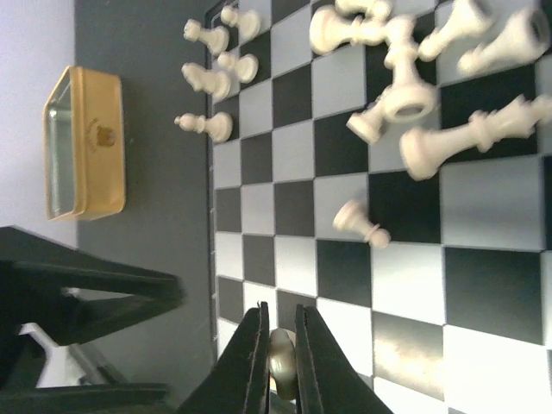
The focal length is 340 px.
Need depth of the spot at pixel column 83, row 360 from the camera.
Approx. 57.1 centimetres.
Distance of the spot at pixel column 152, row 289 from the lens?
Approx. 14.5 centimetres.
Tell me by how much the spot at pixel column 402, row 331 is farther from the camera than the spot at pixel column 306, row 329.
Approx. 6.9 centimetres.
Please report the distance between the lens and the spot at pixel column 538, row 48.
Approx. 10.4 centimetres.
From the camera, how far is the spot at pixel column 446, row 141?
Approx. 11.8 centimetres.
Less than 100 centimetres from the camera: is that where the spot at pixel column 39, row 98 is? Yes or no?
Yes.
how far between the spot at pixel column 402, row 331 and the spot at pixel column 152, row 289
Approx. 10.9 centimetres.
